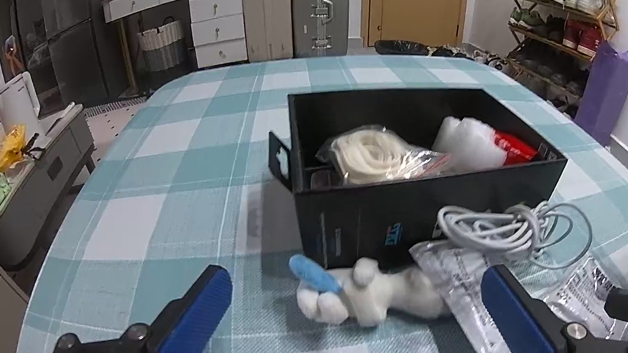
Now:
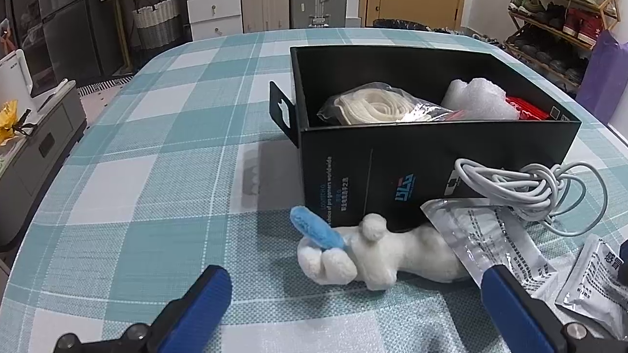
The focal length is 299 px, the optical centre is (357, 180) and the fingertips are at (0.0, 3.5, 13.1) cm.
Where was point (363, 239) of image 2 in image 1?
[354, 284]
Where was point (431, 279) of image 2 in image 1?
[418, 316]
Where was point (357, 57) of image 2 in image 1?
[352, 100]
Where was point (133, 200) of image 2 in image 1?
[145, 238]
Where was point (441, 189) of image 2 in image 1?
[428, 231]
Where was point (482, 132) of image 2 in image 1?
[466, 181]
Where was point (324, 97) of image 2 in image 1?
[322, 139]
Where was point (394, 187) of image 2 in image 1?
[384, 234]
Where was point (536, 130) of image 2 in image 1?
[521, 172]
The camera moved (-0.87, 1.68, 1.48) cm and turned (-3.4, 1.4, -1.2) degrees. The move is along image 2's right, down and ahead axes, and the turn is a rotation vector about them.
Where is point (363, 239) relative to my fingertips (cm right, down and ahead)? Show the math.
Same point in image 1: (354, 284)
Lens distortion: too large to triangulate
Depth ≈ 13.2 cm
Right of the camera = (x - centre x) * depth / focal length = (363 - 357) * 13.2 / 299 = 0.3 cm
Down from the camera = (y - centre y) * depth / focal length = (239 - 180) * 13.2 / 299 = 2.6 cm
From the fingertips = (right, down, depth) - fingertips = (0.3, 2.6, 13.2) - (0.0, 3.5, 13.1) = (0.3, -0.9, 0.1) cm
Is that point where the fingertips would close? yes
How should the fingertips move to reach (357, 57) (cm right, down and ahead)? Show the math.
Same point in image 1: (352, 100)
Lens distortion: too large to triangulate
Depth ≈ 21.4 cm
Right of the camera ≈ -0.1 cm
Down from the camera ≈ -9.4 cm
From the fingertips = (right, down, depth) - fingertips = (-0.1, -9.4, 21.4) - (0.0, 3.5, 13.1) = (-0.1, -12.9, 8.3) cm
Is that point where the fingertips would close? no
